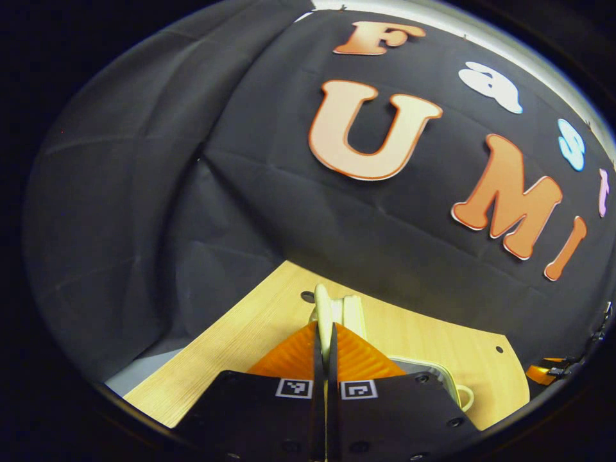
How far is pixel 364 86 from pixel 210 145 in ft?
1.989

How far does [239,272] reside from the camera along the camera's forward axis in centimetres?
83.9

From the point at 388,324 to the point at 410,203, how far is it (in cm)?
47.0

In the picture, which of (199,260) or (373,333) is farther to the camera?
(199,260)

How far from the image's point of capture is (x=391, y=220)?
0.552 m

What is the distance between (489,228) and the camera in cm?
42.9

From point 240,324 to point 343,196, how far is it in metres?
0.492

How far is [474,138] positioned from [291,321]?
77.8cm

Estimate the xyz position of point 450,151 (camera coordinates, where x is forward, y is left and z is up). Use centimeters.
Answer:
(41.0, -37.2, 24.7)

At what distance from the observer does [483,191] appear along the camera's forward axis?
404 millimetres

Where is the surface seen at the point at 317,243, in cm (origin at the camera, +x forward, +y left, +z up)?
(68.8, -3.1, -4.8)

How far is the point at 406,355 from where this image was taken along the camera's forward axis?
47.4 cm

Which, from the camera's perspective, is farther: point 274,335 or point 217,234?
point 217,234

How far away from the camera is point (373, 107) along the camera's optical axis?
0.449 m

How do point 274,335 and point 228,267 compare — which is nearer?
point 274,335

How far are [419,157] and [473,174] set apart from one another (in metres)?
0.168

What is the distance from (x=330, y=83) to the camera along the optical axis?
0.461m

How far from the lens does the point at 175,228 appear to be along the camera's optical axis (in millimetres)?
751

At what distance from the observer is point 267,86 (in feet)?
1.746

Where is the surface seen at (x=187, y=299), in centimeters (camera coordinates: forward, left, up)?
(82.9, 60.0, -37.0)

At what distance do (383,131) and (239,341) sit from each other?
2.302 feet
